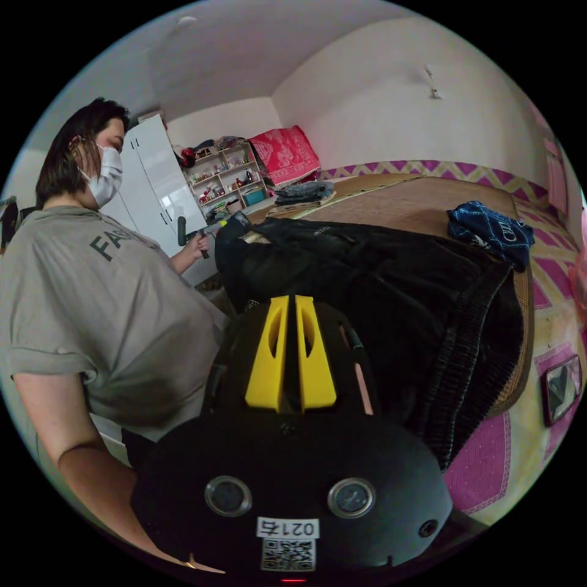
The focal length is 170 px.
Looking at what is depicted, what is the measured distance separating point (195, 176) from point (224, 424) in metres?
4.020

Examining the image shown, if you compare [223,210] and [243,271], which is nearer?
[243,271]

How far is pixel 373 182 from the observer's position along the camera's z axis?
5.042 feet

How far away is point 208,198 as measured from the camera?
9.597 feet

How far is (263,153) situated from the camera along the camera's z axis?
2.652 metres

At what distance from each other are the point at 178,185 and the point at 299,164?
237.4 cm

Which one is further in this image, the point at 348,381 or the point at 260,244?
the point at 260,244

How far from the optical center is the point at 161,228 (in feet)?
7.351

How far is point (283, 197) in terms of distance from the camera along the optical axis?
122.3cm

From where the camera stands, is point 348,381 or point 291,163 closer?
point 348,381

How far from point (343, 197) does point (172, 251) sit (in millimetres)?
2788

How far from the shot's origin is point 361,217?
763 mm

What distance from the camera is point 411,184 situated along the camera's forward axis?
3.872ft

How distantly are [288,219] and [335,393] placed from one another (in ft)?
3.655

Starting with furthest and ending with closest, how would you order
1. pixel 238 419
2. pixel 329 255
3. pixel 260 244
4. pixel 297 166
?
pixel 297 166 > pixel 260 244 > pixel 329 255 > pixel 238 419

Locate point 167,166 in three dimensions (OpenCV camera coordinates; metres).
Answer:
(-2.020, -2.110, 1.824)

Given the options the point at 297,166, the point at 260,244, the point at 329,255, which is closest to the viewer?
the point at 329,255

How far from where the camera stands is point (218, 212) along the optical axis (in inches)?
120.75

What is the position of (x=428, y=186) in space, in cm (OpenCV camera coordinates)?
(119.8, -98.4, 104.8)

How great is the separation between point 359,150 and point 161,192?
3.360m

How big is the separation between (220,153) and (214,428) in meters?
4.075

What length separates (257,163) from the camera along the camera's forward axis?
9.510ft

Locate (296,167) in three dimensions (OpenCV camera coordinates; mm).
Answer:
(56, -2660, 2962)
